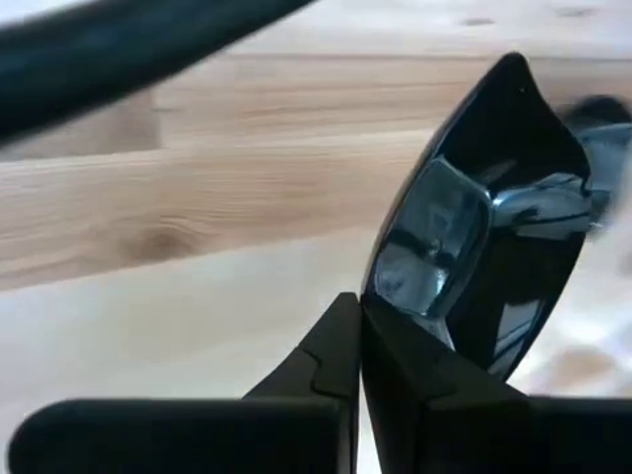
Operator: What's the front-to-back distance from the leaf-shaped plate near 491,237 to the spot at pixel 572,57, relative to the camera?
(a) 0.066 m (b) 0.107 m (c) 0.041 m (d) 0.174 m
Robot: b
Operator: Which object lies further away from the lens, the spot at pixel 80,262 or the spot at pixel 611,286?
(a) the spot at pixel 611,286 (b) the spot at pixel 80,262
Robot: a
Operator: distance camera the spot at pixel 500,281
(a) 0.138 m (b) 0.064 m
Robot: a
